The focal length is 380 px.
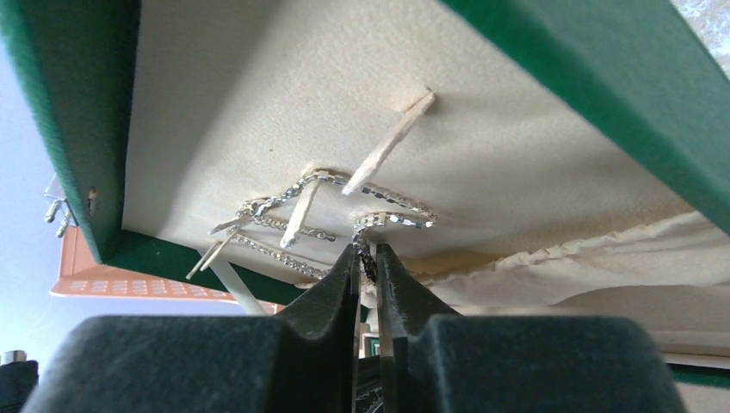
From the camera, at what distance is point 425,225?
116mm

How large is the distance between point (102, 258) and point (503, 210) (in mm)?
183

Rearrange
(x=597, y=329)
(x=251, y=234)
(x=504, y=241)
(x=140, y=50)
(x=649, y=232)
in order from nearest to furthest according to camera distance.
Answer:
(x=597, y=329) < (x=140, y=50) < (x=649, y=232) < (x=504, y=241) < (x=251, y=234)

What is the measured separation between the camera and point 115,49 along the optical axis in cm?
6.0

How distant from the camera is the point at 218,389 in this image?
31mm

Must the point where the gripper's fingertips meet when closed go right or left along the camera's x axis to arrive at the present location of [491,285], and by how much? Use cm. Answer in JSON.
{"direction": "right", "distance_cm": 4.8}

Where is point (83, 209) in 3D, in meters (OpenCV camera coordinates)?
(-0.075, -0.001, 0.097)

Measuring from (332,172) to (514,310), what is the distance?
0.364ft

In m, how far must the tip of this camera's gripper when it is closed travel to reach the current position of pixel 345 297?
0.056

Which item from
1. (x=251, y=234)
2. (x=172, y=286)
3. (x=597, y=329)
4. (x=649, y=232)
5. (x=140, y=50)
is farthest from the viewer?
(x=172, y=286)

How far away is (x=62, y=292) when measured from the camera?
417 mm

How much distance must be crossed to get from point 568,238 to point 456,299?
73 mm

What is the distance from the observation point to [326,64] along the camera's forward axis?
0.062 m

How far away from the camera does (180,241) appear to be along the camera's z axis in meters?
0.202

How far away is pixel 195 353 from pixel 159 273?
0.658 feet

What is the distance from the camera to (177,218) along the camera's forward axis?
159 mm

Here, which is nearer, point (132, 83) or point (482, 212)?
point (132, 83)

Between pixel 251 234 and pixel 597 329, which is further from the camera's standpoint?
pixel 251 234

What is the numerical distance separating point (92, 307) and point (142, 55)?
557 mm

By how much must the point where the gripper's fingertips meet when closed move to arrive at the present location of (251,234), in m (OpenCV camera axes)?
(-0.051, -0.006, 0.012)

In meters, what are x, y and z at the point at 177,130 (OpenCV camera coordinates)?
(-0.047, -0.020, 0.091)

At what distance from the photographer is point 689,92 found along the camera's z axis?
4.4 cm

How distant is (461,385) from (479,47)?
0.045 meters

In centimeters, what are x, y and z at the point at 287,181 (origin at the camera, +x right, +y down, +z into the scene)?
(-2.4, -0.9, 10.7)

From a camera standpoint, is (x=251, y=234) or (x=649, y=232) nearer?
(x=649, y=232)

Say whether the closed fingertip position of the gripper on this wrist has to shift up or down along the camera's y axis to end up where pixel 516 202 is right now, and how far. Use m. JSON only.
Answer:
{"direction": "up", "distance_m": 0.018}

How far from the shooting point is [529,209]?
97 millimetres
